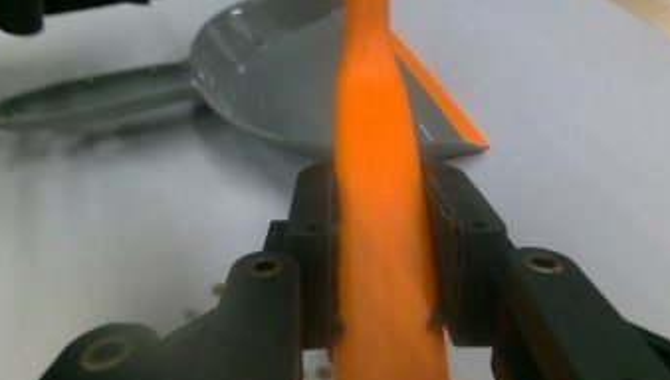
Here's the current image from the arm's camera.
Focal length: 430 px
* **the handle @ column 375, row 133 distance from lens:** 95 mm
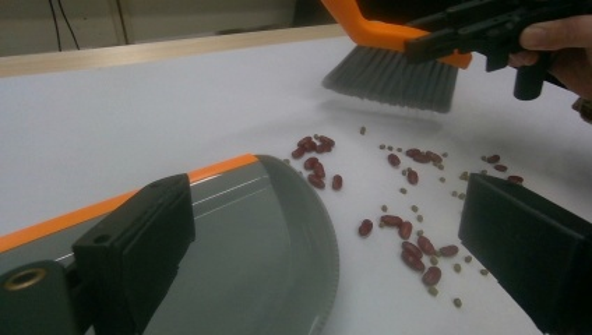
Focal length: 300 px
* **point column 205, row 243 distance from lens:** 185 mm
